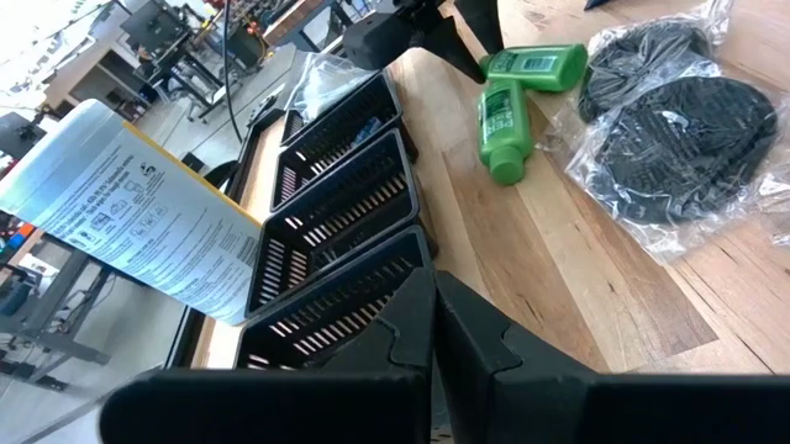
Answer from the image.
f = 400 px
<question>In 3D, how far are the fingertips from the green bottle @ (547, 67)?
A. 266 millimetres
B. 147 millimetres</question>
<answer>A</answer>
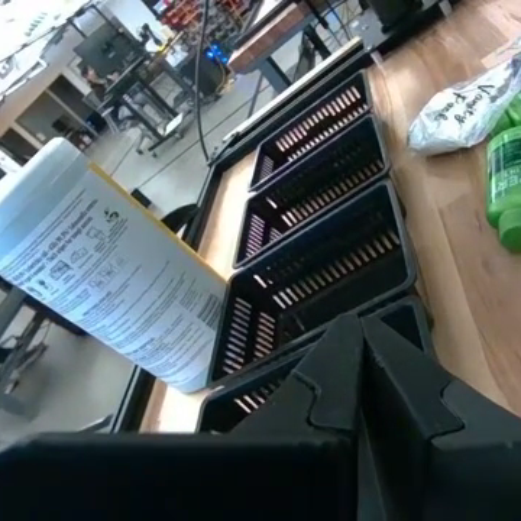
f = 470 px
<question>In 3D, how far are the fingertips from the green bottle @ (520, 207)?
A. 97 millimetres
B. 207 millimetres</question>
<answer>B</answer>
